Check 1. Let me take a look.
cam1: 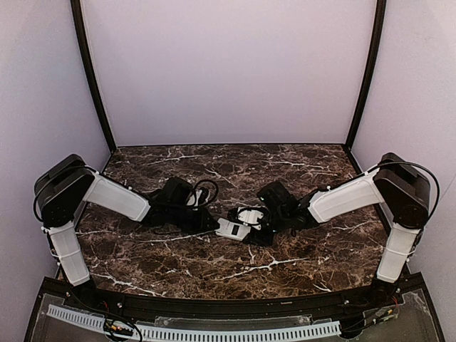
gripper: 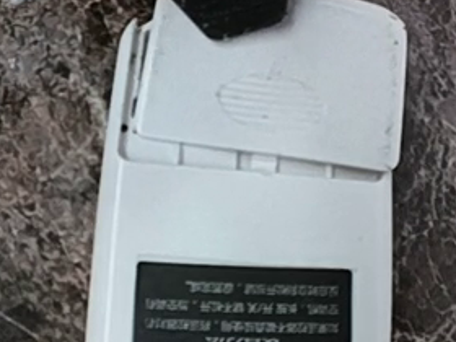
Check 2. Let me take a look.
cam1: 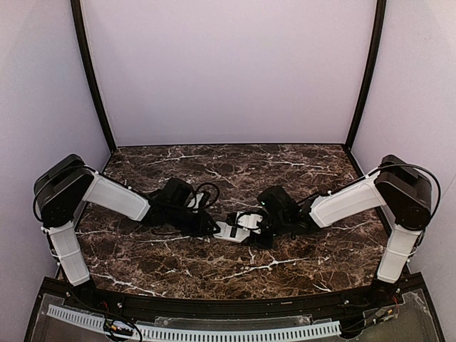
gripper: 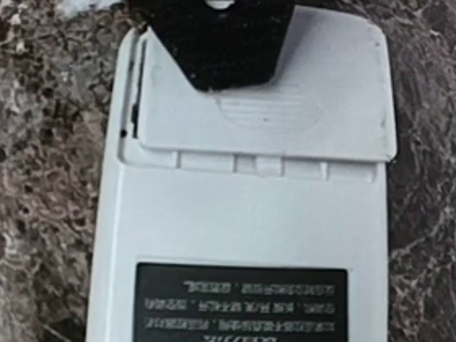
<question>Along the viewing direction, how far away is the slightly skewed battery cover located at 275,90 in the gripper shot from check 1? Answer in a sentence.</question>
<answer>The slightly skewed battery cover located at 275,90 in the gripper shot from check 1 has a depth from the camera of 0.100 m.</answer>
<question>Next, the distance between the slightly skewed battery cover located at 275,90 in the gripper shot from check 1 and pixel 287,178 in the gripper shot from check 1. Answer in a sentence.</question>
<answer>The segment joining the slightly skewed battery cover located at 275,90 in the gripper shot from check 1 and pixel 287,178 in the gripper shot from check 1 has a length of 0.016 m.</answer>
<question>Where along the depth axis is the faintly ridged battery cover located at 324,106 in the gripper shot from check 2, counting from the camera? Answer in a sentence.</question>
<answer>In camera coordinates, the faintly ridged battery cover located at 324,106 in the gripper shot from check 2 has a depth of 0.104 m.</answer>
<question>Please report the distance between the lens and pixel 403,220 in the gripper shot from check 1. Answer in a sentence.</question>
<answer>The depth of pixel 403,220 in the gripper shot from check 1 is 0.119 m.</answer>
